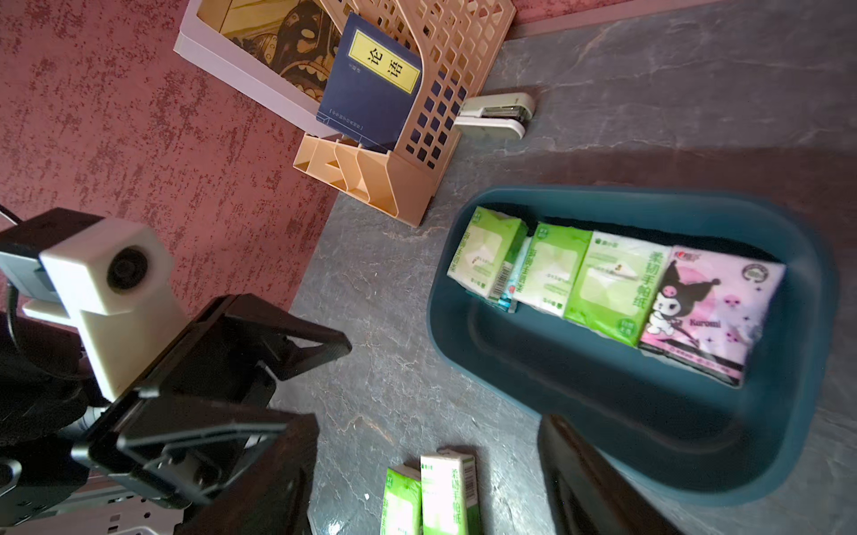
1. If you rotated this photo by 180 degrees, would the pink cartoon packet located at (715, 292) be the higher of the two, compared with the blue book?
yes
2. If this photo were rotated 90 degrees clockwise, would the pink cartoon packet located at (715, 292) end up nearer the bottom or top?
bottom
3. Which way, left or right, should the robot turn its wrist to bring the pink cartoon packet located at (715, 292) to the middle of the picture?
right
4. Trimming the picture strip by strip from its top, does the pink cartoon packet located at (715, 292) survive longer than the blue book?
yes
5. Would the camera flash's light be stronger by the time it reached the pink cartoon packet located at (715, 292) than at the blue book?
yes
